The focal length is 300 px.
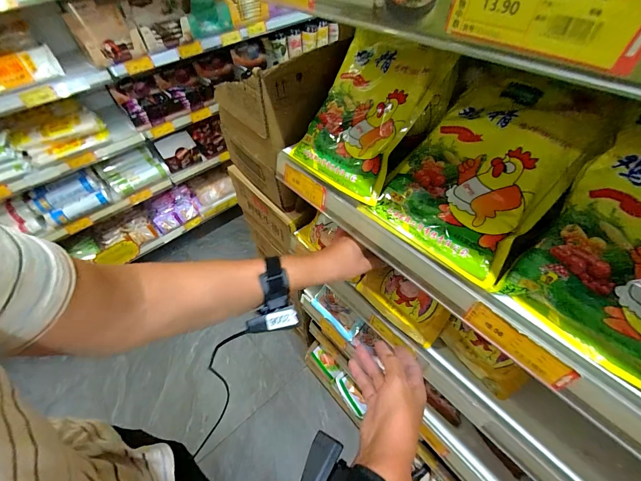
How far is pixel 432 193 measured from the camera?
35.1 cm

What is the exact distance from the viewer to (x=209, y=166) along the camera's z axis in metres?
1.545

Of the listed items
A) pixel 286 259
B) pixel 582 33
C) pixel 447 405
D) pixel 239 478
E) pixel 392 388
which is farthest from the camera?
pixel 239 478

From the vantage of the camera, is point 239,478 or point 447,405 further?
point 239,478

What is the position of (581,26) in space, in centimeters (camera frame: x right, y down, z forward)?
(12.7, -10.4, 14.4)

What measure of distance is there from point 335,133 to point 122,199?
1.309m

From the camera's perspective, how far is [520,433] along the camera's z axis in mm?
392

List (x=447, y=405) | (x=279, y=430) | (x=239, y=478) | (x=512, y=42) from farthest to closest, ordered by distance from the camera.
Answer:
1. (x=279, y=430)
2. (x=239, y=478)
3. (x=447, y=405)
4. (x=512, y=42)

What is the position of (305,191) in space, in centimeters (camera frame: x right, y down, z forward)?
(-2.4, -7.7, 46.7)

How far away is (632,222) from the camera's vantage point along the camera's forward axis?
24.9 cm

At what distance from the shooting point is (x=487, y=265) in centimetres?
30.7

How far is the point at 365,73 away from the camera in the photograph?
1.327ft

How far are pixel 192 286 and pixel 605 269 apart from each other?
1.327 ft

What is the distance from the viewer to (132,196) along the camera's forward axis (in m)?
1.380

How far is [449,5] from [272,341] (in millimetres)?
1199

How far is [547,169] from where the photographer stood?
30.6cm

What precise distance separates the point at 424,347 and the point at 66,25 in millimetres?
1621

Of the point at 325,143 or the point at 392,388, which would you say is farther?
the point at 325,143

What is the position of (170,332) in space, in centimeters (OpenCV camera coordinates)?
(-17.6, 10.8, 34.7)

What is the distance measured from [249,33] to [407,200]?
1.343 meters

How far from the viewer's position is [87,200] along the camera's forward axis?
50.47 inches

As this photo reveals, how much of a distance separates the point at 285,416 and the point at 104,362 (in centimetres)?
68.3

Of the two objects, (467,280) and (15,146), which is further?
(15,146)
